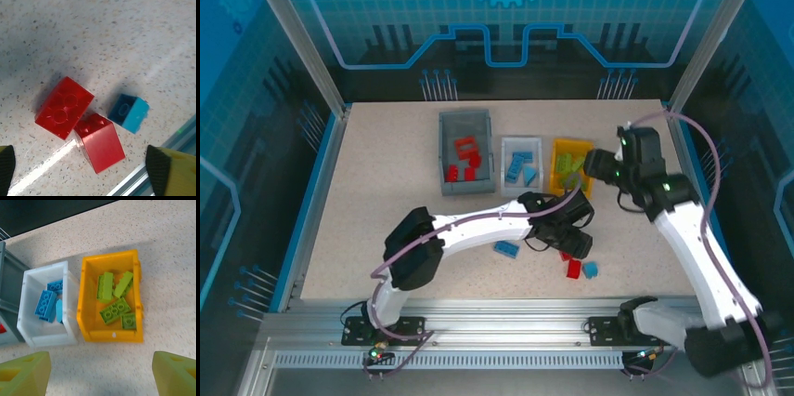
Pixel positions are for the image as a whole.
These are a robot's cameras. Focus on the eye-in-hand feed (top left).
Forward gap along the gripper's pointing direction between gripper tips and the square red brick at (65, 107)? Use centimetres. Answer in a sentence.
In the pointing direction, the distance still to close between the jaws and the square red brick at (65, 107) is 6.5 cm.
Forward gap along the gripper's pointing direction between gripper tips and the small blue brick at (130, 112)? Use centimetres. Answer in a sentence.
In the pointing direction, the distance still to close between the jaws and the small blue brick at (130, 112) is 7.1 cm.
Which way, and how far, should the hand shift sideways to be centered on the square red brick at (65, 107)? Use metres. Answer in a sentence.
Seen from the wrist camera, the square red brick at (65, 107) is offset from the fingertips by 0.014 m to the left.
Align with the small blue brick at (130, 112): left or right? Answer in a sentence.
Aligning the TCP with the small blue brick at (130, 112) requires a shift to the right.
